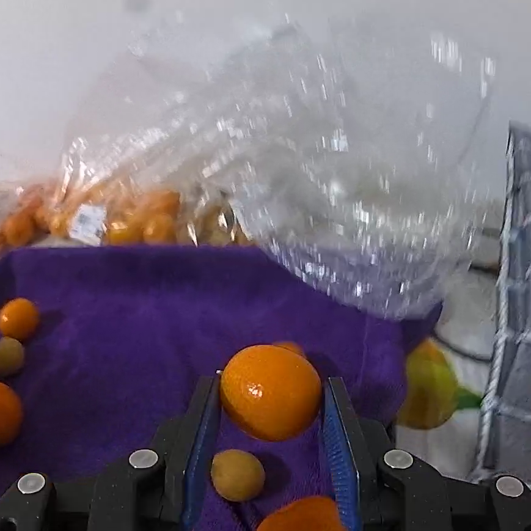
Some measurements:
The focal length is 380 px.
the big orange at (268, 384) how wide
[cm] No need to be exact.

3

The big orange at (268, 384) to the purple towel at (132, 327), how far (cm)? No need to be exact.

17

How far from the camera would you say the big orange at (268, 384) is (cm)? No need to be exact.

11

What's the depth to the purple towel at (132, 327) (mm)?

252

